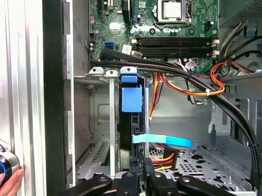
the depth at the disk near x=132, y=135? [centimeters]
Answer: 17.8 cm
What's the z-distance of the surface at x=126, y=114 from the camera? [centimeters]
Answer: 17.6 cm
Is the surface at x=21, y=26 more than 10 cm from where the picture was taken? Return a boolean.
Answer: true
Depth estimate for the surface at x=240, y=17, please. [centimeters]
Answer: 27.8 cm
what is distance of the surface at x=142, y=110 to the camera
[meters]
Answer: 0.180 m
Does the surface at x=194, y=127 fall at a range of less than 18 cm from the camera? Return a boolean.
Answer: false
